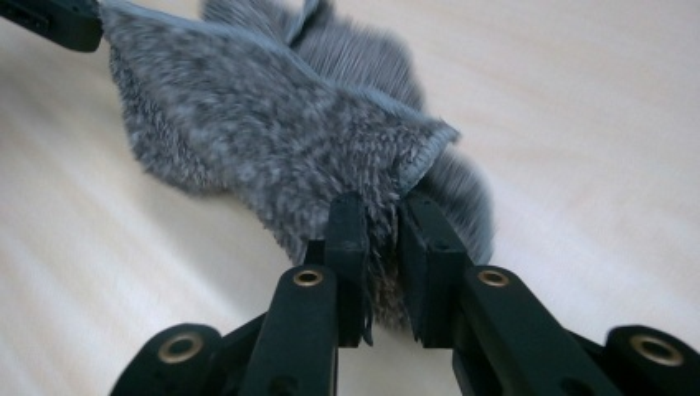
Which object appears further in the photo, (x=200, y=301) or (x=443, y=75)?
(x=443, y=75)

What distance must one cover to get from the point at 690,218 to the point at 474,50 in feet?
0.46

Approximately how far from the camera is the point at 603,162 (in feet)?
0.58

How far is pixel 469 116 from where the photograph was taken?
0.20 metres

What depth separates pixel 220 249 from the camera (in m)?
0.17

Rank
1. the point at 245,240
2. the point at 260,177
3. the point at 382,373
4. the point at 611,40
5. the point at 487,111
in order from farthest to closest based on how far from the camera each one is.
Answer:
the point at 611,40 → the point at 487,111 → the point at 245,240 → the point at 382,373 → the point at 260,177

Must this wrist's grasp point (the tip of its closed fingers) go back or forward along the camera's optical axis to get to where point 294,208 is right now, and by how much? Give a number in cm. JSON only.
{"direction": "back", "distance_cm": 1.8}

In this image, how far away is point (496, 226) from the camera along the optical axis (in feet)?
0.54

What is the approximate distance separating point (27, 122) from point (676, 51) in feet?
1.27

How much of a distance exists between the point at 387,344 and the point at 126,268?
0.406 feet

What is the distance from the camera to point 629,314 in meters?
0.14

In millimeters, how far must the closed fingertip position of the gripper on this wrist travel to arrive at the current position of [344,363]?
67

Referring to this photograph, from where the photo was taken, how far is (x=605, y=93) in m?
0.20

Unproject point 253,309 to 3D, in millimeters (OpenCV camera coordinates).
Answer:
(-41, 48, 154)

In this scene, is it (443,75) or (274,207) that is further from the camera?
(443,75)

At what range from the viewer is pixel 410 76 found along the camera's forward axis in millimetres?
211

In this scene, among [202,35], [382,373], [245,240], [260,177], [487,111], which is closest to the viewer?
[260,177]

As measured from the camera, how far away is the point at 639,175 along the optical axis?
17.3 centimetres

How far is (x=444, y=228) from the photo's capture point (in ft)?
0.27

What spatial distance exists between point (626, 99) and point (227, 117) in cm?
21.2

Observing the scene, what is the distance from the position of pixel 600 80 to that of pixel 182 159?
225mm

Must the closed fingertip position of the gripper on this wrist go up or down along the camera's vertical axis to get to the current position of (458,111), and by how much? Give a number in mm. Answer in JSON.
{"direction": "up", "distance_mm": 54}

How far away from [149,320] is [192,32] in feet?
0.39

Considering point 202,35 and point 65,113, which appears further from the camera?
point 65,113

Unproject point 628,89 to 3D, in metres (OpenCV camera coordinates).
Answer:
(0.156, -0.060, 0.199)

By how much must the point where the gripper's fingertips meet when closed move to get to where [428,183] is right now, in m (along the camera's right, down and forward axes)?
(0.023, -0.012, 0.031)

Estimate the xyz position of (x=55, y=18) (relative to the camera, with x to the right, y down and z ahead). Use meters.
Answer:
(-0.136, -0.082, 0.165)
